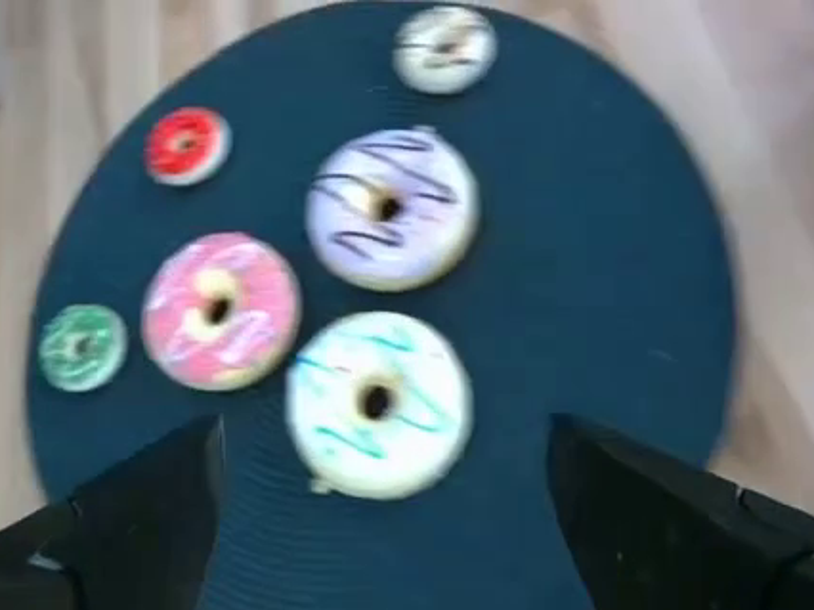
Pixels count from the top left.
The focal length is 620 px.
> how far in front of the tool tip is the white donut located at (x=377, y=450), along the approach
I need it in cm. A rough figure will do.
13
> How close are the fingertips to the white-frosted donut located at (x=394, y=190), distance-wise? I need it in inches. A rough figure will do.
8
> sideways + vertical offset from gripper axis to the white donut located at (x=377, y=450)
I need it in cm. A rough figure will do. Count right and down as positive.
[1, 8]
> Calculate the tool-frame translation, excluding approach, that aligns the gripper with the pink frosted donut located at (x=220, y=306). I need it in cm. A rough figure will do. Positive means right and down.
[-7, 4]
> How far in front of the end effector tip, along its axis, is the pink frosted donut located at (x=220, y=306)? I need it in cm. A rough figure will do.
21
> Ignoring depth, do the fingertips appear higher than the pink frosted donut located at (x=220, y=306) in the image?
no
